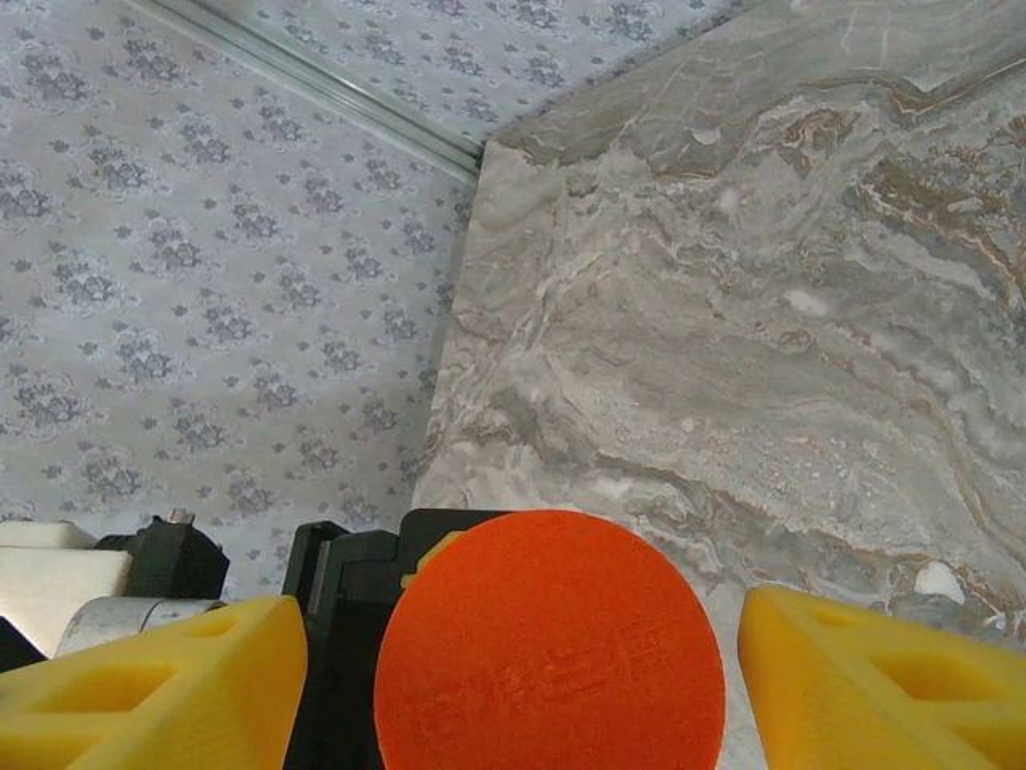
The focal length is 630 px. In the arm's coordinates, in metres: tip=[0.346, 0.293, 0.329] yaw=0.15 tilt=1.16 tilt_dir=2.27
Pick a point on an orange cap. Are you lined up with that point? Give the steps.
Orange cap: pixel (549, 644)
Where the gripper would land if lowered straight down: (538, 624)
Offset right in the image ≈ 0.000 m
Offset up in the image ≈ -0.002 m
Image right, in the arm's axes = (cos(yaw), sin(yaw)) = (cos(0.15), sin(0.15)) = (0.989, 0.149)
Image up, in the arm's axes = (-sin(yaw), cos(yaw)) = (-0.149, 0.989)
Move = offset right · image right + offset up · image up = 0.000 · (0.989, 0.149) + (-0.002) · (-0.149, 0.989) = (0.000, -0.002) m
Target = tip + move = (0.346, 0.293) + (0.000, -0.002) = (0.346, 0.291) m
Length of the move = √(0.000² + (-0.002)²) = 0.002 m
Lined up (within 0.02 m)? 0.002 < 0.02, so yes
